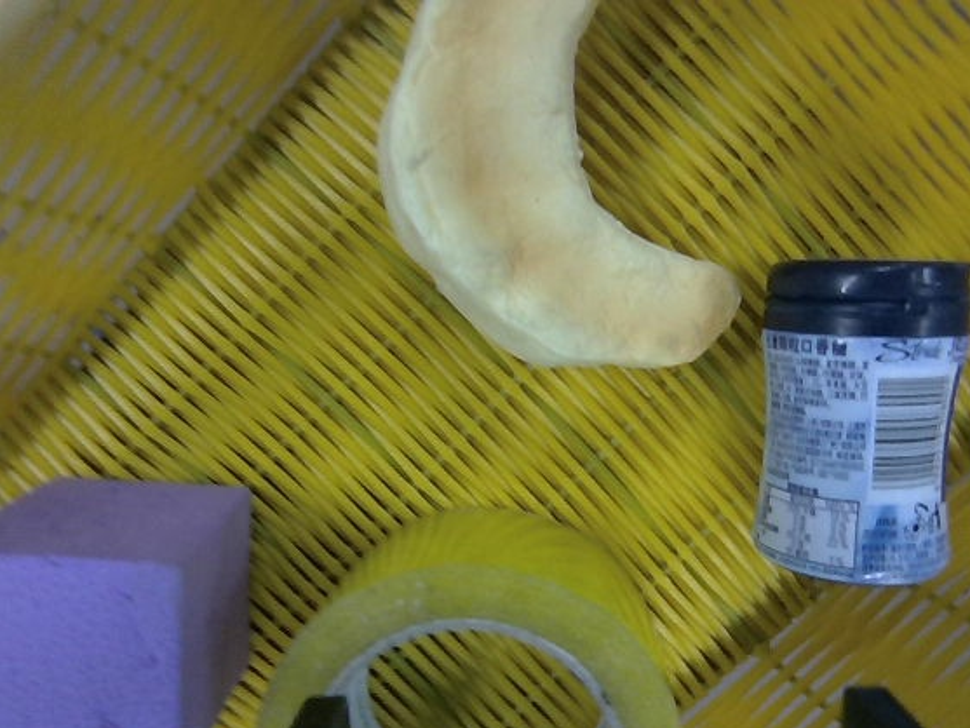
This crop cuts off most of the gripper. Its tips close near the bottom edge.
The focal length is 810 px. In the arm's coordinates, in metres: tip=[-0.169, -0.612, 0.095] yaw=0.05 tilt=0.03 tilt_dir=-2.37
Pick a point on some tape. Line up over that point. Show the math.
Tape: at (505, 573)
Spot straight below the gripper: (584, 640)
Error right in the image ~ -0.019 m
Error up in the image ~ 0.017 m
Image right, in the arm's axes = (cos(yaw), sin(yaw)) = (cos(0.05), sin(0.05)) = (0.999, 0.050)
Image up, in the arm's axes = (-sin(yaw), cos(yaw)) = (-0.050, 0.999)
Move = error right * image right + error up * image up = -0.019 * (0.999, 0.050) + 0.017 * (-0.050, 0.999) = (-0.020, 0.016) m
New position = tip + move = (-0.169, -0.612) + (-0.020, 0.016) = (-0.189, -0.596) m
Distance to move = sqrt((-0.020)**2 + 0.016**2) = 0.026 m
Lined up already (within 0.02 m)? 0.026 >= 0.02, so no
